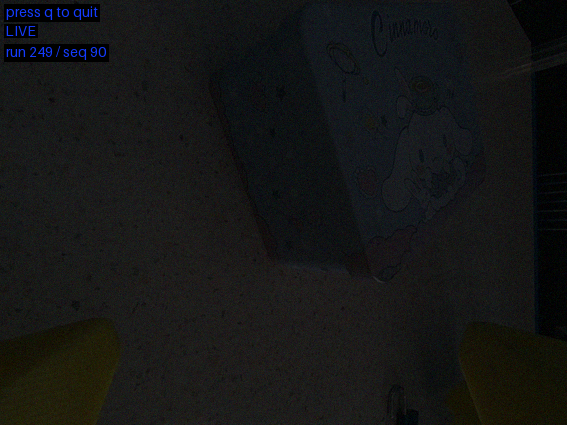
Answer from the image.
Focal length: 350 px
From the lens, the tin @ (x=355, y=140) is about 15.3 cm away.
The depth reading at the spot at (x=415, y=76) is 19.2 cm.
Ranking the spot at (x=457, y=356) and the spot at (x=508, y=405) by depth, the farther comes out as the spot at (x=457, y=356).
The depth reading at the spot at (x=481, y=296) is 44.3 cm.
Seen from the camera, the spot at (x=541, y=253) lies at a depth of 66.7 cm.
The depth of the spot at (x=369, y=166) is 16.0 cm.
